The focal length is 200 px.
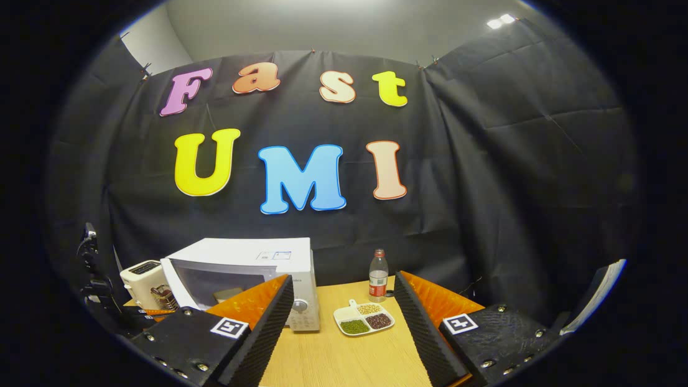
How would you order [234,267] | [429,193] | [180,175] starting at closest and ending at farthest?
1. [234,267]
2. [180,175]
3. [429,193]

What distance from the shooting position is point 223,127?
2.272 feet

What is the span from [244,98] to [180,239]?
75.7cm

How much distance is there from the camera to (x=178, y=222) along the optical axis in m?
0.61

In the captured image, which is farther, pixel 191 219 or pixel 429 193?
pixel 429 193

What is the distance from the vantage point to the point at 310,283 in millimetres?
395

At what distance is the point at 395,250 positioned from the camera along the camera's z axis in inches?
32.76

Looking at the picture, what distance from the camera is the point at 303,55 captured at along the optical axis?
818mm

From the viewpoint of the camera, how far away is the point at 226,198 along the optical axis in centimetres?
68.2

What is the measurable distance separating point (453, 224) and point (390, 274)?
410mm

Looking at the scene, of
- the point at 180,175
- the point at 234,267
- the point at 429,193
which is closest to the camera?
the point at 234,267

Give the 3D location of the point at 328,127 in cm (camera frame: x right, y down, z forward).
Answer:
(-6.4, -31.9, 81.1)

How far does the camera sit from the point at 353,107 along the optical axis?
85.0 centimetres

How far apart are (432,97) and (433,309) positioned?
1168mm

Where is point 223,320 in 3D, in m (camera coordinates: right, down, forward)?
(-0.056, 0.067, 0.061)

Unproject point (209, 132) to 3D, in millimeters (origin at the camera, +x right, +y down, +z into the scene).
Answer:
(-571, -298, 675)

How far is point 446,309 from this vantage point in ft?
0.27

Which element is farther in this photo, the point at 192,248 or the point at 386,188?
the point at 386,188

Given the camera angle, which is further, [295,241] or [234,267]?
[295,241]

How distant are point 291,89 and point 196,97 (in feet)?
1.58

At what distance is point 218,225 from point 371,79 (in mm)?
1072

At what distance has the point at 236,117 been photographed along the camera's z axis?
27.97 inches

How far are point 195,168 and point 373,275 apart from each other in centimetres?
82.1
